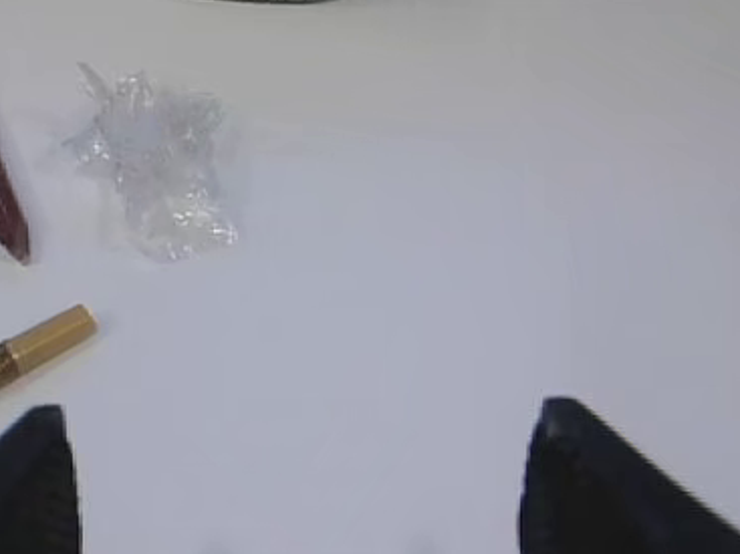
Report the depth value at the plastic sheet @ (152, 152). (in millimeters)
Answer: The depth is 433 millimeters.
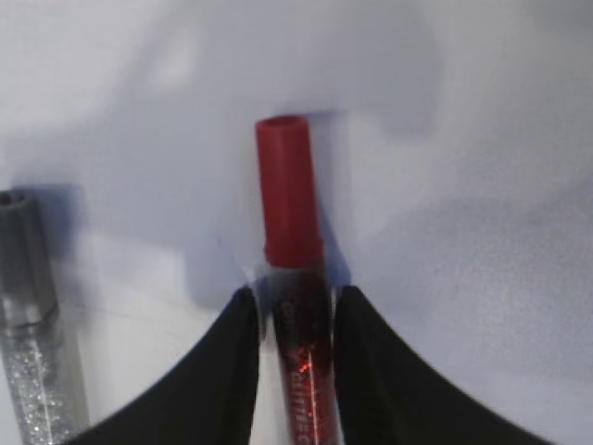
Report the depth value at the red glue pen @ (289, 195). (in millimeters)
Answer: The depth is 98 millimeters.
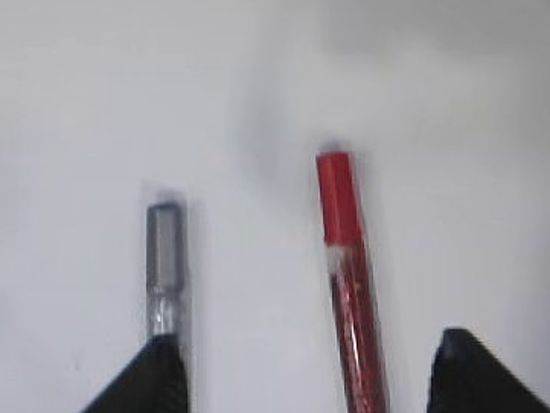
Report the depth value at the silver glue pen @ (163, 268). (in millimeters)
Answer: The depth is 270 millimeters.
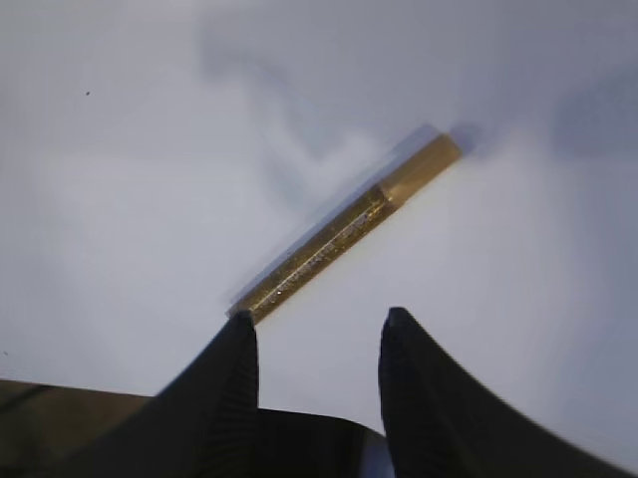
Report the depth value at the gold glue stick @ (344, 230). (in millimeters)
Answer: The depth is 208 millimeters.
